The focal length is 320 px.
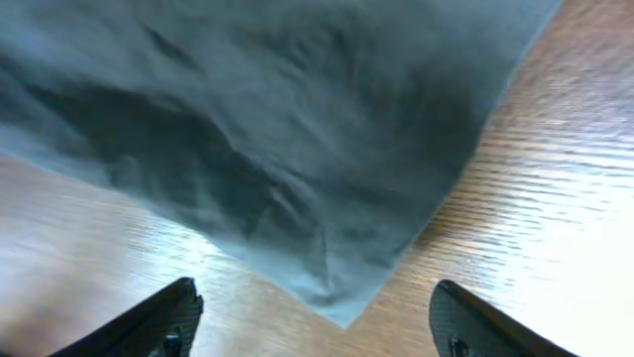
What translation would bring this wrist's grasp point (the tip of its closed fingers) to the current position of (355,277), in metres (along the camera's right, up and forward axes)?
(0.015, -0.001, 0.022)

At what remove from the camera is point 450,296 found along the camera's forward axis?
0.271 ft

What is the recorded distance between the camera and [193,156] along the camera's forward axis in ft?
0.41

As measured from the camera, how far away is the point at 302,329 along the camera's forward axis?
147 millimetres

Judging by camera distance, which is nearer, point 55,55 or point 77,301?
point 55,55

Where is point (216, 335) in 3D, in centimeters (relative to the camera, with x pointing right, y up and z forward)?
(-5.3, -8.6, 17.4)

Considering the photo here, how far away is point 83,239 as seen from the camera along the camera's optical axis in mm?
188

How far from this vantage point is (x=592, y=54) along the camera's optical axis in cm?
7.8

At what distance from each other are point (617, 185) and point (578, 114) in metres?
0.02

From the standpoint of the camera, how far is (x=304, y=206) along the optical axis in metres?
0.11

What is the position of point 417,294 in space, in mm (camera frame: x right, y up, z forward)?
(38, -43, 119)

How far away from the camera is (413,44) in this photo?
0.279ft

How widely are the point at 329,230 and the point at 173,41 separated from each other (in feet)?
0.28

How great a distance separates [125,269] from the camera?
18.3 cm

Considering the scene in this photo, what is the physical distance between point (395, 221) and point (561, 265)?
0.05m

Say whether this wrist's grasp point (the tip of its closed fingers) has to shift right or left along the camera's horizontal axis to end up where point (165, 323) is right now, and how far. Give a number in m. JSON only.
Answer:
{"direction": "left", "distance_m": 0.035}

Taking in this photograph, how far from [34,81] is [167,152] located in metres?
0.08

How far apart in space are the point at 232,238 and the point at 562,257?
0.11 meters

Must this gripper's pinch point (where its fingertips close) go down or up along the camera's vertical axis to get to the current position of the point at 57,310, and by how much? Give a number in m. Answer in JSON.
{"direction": "down", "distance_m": 0.064}

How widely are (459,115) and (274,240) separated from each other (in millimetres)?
75

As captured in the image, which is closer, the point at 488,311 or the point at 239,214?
the point at 488,311

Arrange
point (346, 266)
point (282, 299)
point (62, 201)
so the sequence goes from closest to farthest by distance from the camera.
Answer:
point (346, 266)
point (282, 299)
point (62, 201)

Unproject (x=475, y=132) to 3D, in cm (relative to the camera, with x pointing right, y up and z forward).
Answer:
(4.5, 1.3, 9.0)

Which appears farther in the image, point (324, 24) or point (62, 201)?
point (62, 201)

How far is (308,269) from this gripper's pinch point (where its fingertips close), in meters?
0.03

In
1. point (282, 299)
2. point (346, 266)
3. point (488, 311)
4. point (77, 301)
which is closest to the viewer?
point (488, 311)

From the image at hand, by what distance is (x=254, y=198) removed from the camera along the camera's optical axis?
4.68 inches
